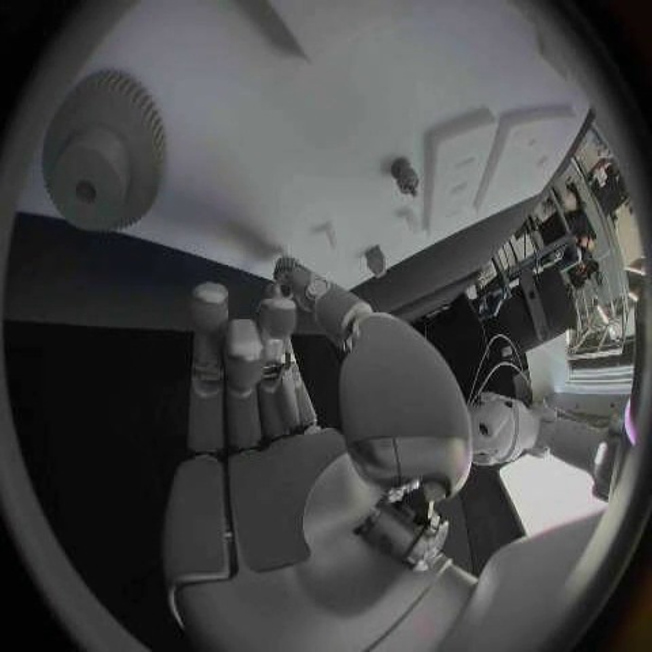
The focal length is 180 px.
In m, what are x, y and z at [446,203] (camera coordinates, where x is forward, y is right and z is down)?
(0.129, 0.113, -0.089)

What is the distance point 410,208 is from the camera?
5.53 inches

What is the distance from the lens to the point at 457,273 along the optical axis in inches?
17.50

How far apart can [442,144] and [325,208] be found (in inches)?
3.31

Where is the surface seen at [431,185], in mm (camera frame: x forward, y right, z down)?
(108, 83, -85)

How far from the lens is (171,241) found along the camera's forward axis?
3.43 inches

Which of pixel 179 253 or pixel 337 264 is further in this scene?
pixel 337 264

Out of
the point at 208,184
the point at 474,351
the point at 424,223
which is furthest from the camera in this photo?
the point at 474,351

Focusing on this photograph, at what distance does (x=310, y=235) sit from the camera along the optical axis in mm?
139

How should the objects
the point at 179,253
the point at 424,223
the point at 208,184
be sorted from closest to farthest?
the point at 208,184 < the point at 179,253 < the point at 424,223

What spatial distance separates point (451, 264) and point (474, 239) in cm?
10.2

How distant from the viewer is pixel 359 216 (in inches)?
5.34

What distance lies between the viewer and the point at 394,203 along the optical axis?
130 millimetres

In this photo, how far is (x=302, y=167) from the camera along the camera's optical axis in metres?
0.09

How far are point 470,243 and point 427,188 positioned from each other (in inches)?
9.48

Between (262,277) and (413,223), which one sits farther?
(262,277)

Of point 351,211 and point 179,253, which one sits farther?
point 351,211

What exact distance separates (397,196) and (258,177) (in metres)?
0.10

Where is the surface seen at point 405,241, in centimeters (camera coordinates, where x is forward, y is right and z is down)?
(19.3, 9.9, -7.9)

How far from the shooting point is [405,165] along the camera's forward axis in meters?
0.09

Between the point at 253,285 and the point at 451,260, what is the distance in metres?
0.37

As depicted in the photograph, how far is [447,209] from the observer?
0.14 meters

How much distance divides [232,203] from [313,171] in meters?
0.05
